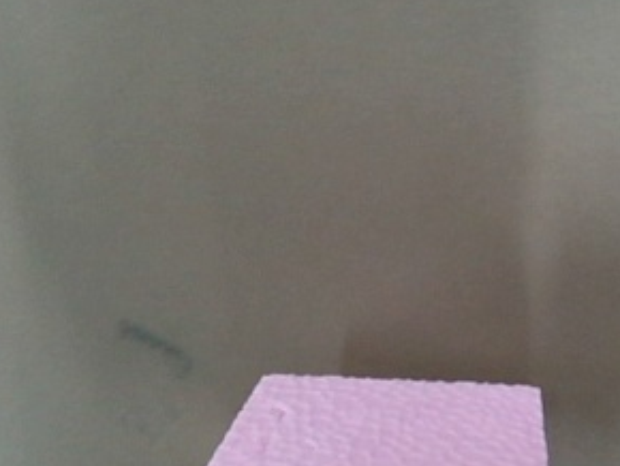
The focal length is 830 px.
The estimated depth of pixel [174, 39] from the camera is 0.192 m.
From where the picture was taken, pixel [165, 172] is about 0.196 m away.
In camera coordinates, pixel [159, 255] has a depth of 0.198 m.
